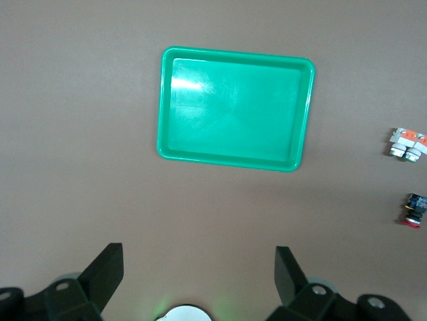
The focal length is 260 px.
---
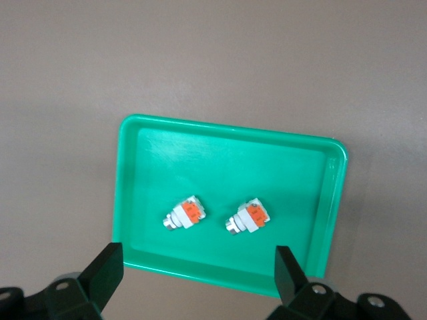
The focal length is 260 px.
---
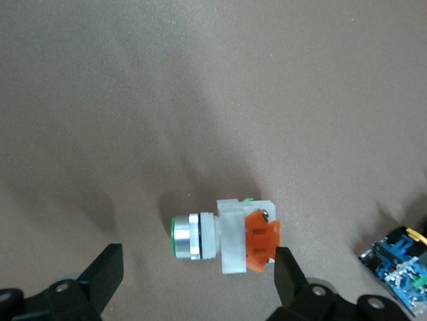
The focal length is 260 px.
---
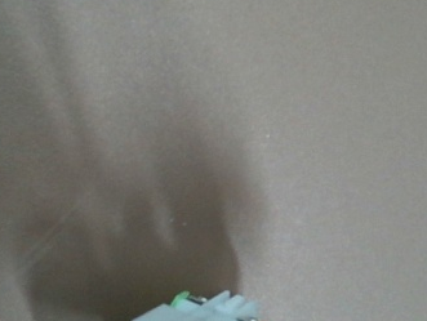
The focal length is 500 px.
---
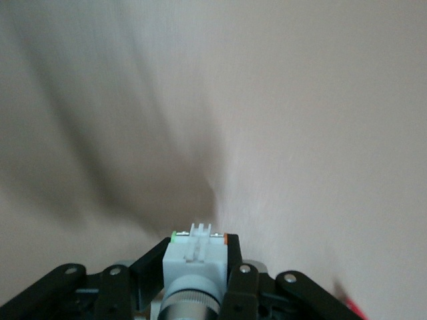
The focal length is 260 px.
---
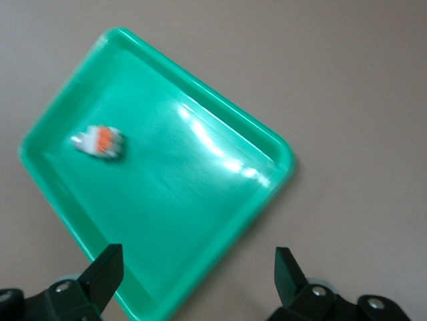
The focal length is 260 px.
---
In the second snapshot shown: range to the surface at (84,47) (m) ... 0.411
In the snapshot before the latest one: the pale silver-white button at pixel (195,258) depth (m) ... 0.119
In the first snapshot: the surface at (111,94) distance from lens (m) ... 0.612
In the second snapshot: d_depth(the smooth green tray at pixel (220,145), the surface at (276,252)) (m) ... 0.258
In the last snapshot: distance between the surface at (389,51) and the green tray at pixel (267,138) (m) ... 0.160
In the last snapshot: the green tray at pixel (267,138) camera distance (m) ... 0.274
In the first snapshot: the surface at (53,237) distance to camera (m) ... 0.697
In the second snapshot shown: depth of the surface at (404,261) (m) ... 0.392
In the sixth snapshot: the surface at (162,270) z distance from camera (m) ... 0.301
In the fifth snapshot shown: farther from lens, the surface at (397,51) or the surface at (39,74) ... surface at (397,51)
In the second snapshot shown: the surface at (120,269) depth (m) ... 0.151
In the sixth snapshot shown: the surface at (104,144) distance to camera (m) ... 0.334
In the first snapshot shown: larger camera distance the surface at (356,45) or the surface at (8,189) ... surface at (8,189)
